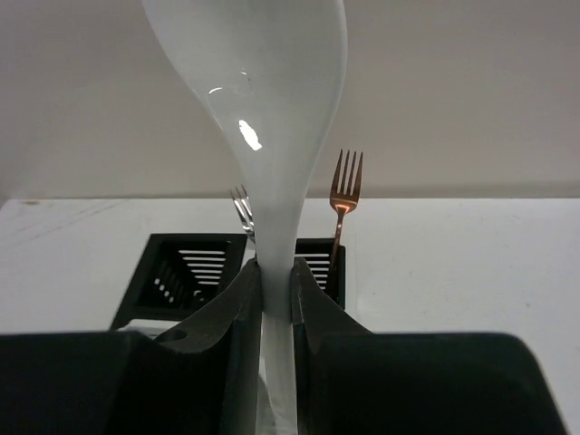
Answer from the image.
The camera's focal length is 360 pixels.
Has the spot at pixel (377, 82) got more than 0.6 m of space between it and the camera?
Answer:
No
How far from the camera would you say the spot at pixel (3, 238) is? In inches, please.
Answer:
23.1
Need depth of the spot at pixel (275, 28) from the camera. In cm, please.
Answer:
11.4
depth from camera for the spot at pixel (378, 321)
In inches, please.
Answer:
16.5
